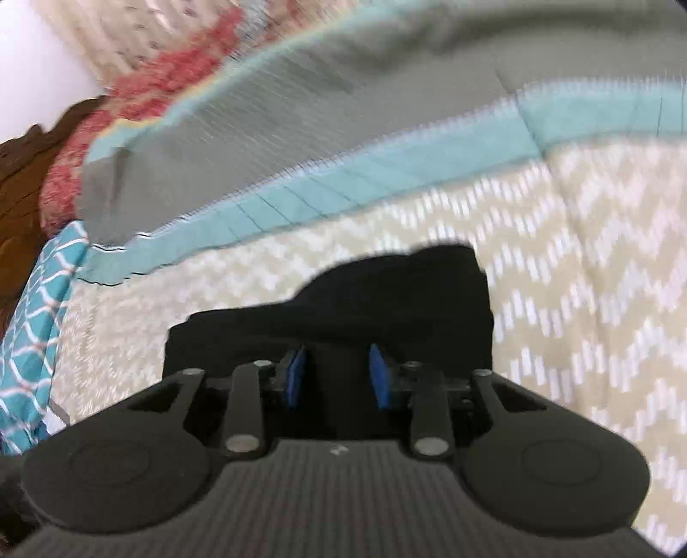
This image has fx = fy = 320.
The spot at 581,366 is at a depth of 126 mm.
For the spot at 575,229 versus the spot at 393,80, closer to the camera is the spot at 575,229.
From the lens, the spot at 261,83 is about 476 mm away.
The distance of the spot at 261,83 from the spot at 581,366 is about 586 mm.
The image puts the spot at 162,34 at a depth of 851 mm.
From the lens, the spot at 296,68 is about 442 mm away.
The range from the camera to the spot at 376,94 is 380 mm.
The real-world distance between the spot at 376,94 and the spot at 162,34 is approximately 1156 mm.
